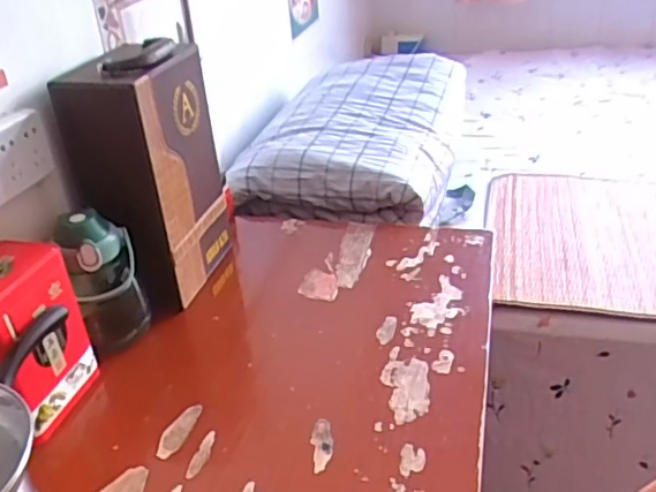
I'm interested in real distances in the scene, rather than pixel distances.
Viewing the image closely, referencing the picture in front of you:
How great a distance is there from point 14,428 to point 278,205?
0.70m

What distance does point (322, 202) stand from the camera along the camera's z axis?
1224 millimetres

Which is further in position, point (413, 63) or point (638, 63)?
point (638, 63)

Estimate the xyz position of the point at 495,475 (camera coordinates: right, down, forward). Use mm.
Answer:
(355, 486, 1397)

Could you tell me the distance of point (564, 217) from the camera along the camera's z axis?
4.587 ft

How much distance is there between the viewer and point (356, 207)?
1216 millimetres

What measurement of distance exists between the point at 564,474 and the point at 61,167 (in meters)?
1.12

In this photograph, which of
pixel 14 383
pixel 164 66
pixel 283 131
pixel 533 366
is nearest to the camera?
pixel 14 383

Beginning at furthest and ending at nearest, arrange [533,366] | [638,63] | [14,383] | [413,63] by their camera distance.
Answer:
1. [638,63]
2. [413,63]
3. [533,366]
4. [14,383]

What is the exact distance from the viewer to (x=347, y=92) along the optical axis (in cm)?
145.5

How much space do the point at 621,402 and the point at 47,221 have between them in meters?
1.03

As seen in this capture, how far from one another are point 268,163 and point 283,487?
0.70m

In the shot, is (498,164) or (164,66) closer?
(164,66)

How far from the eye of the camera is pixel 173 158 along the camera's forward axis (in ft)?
3.02

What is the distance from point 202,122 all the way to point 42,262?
32.1 cm

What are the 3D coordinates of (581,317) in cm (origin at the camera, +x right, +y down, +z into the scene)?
(45.2, 12.7, 117.4)

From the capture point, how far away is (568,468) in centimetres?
133.9

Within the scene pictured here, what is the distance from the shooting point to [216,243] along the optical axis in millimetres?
1076

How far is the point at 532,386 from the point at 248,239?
605 mm

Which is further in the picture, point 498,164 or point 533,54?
point 533,54

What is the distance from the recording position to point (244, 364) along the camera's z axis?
871mm

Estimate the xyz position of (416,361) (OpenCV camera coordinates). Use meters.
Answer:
(0.114, 0.148, 0.845)

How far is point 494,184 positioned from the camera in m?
1.55
